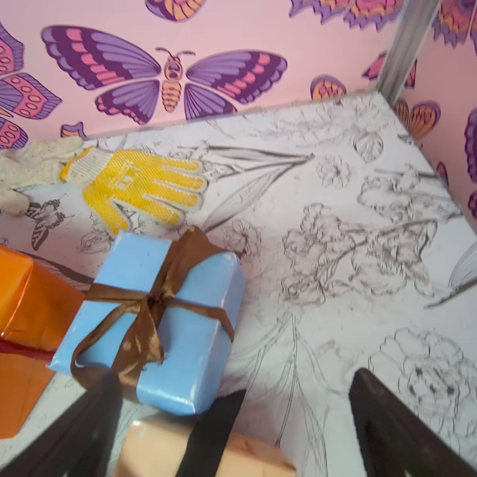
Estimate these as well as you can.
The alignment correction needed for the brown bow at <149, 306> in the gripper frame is 0.074 meters left and 0.065 meters down.
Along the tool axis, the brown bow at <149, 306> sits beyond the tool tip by 0.115 meters.
